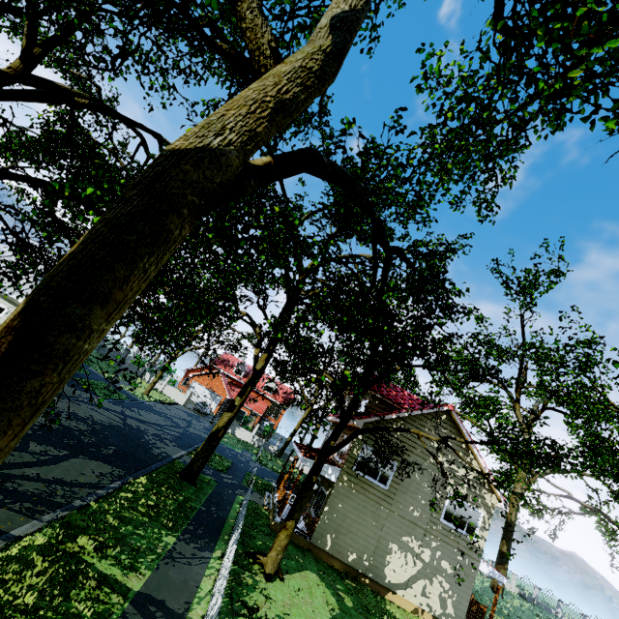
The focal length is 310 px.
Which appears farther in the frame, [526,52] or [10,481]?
[10,481]

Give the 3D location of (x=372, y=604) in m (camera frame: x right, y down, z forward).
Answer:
(2.57, 11.97, 12.54)

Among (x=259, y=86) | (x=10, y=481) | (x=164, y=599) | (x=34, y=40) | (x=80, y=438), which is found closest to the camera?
(x=259, y=86)

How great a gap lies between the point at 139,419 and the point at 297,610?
1669 centimetres

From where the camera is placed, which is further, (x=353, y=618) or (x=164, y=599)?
(x=353, y=618)

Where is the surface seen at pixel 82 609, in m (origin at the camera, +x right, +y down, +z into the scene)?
(-4.34, 5.74, 5.92)

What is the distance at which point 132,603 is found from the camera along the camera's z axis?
21.8 ft

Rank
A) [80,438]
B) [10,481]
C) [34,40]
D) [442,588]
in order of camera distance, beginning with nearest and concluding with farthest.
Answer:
[10,481], [34,40], [80,438], [442,588]

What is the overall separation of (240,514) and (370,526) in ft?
21.4

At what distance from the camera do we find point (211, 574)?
9.05 meters

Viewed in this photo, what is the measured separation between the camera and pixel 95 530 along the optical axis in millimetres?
8312

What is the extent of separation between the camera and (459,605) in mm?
14641

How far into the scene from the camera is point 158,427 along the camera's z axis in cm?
2202

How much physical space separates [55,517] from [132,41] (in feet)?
40.2

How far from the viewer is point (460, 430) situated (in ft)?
55.9

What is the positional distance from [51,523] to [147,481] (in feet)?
17.7

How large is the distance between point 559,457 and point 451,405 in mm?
8293

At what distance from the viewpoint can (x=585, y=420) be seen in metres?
32.1

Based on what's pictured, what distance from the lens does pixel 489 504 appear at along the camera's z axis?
53.0 feet

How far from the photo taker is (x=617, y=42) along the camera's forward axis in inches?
180

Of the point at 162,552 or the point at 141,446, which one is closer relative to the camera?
the point at 162,552

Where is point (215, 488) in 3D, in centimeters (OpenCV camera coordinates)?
(-492, 936, 1614)

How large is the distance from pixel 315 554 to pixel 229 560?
8.08 metres
